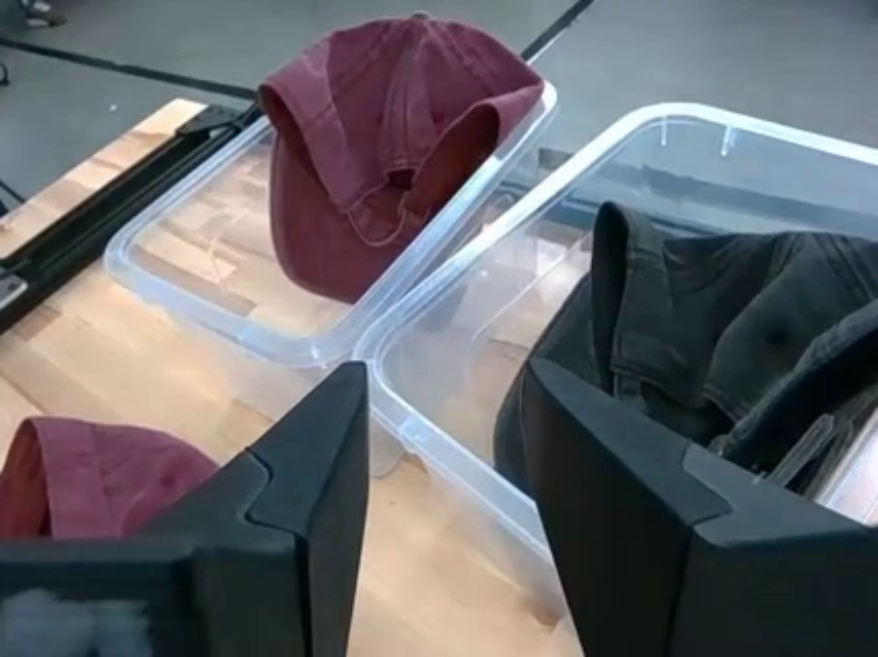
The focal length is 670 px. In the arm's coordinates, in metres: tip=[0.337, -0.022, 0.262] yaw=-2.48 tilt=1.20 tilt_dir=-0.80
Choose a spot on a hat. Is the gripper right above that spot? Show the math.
Hat: at (394, 104)
Going straight down, the gripper lands: below the picture
Error right in the picture: about -0.048 m
Error up in the picture: about 0.355 m
Picture right, in the arm's axes = (cos(yaw), sin(yaw)) = (cos(-2.48), sin(-2.48)) = (-0.789, -0.614)
Picture up, in the arm's axes = (-sin(yaw), cos(yaw)) = (0.614, -0.789)
Move = error right * picture right + error up * picture up = -0.048 * (-0.789, -0.614) + 0.355 * (0.614, -0.789) = (0.256, -0.251) m
Goal = tip + move = (0.337, -0.022) + (0.256, -0.251) = (0.593, -0.273) m
Length of the move = sqrt(0.256^2 + (-0.251)^2) = 0.359 m
Lined up (within 0.02 m)? 0.359 >= 0.02, so no
